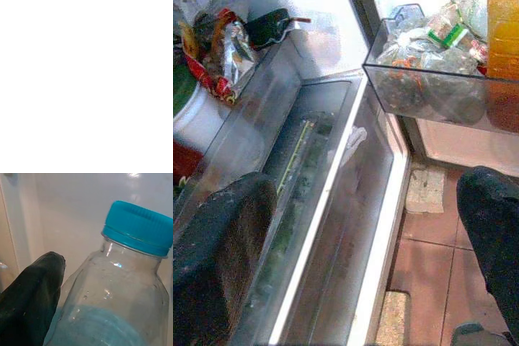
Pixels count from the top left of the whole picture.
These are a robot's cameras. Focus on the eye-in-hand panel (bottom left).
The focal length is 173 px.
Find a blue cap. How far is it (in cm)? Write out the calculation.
Position in the image: (140, 227)
Edges: (133, 249), (147, 209)
Apparent size = sqrt((147 - 133)**2 + (249 - 209)**2) = 42 px
Physical size ~ 1.9 cm
Depth = focal length * physical size / apparent size = 173 * 1.9 / 42 = 7.8 cm
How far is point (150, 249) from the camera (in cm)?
7.6
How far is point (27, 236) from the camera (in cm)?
31.0
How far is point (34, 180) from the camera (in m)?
0.24
